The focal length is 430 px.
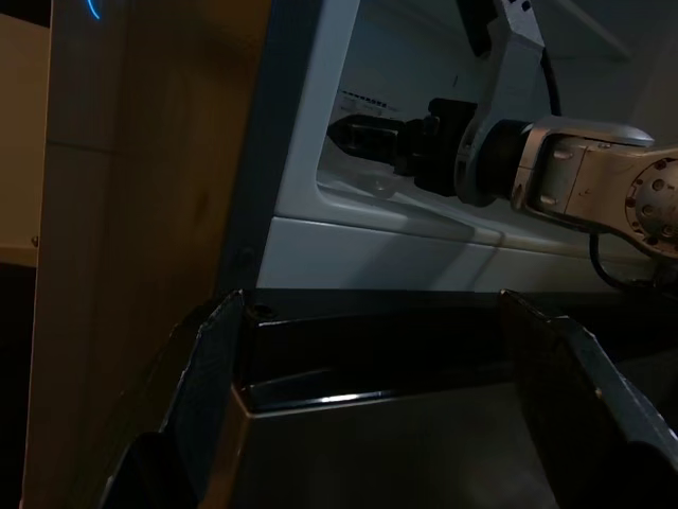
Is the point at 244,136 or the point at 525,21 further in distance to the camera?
the point at 525,21

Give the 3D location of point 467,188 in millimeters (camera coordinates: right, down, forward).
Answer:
(80, -42, 266)

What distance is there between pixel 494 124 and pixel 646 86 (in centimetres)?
31.6

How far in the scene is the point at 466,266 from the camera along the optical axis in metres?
0.238

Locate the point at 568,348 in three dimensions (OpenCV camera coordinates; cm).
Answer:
(4.2, 1.7, 7.7)

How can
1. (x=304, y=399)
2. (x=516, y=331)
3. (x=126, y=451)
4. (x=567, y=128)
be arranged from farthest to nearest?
(x=567, y=128), (x=304, y=399), (x=516, y=331), (x=126, y=451)

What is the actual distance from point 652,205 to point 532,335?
5.99 inches

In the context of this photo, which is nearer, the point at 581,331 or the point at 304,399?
the point at 581,331

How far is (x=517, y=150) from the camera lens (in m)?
0.238

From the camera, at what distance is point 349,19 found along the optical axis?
15.5 centimetres

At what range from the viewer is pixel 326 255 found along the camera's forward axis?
0.189m

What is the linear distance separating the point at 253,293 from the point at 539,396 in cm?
11.4

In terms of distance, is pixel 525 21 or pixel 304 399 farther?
pixel 525 21

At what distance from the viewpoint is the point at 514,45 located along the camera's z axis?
24.7cm

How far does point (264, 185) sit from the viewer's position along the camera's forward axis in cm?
16.3

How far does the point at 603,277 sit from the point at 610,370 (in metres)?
0.232

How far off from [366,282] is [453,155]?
0.109 metres

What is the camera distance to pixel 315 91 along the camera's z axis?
0.517ft

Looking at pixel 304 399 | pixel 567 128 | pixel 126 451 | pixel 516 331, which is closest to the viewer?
pixel 126 451

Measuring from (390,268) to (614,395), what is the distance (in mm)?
146

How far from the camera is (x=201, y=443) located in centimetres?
7.5

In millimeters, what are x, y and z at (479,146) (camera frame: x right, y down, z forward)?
(82, -64, 251)

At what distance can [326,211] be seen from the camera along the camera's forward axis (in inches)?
7.09
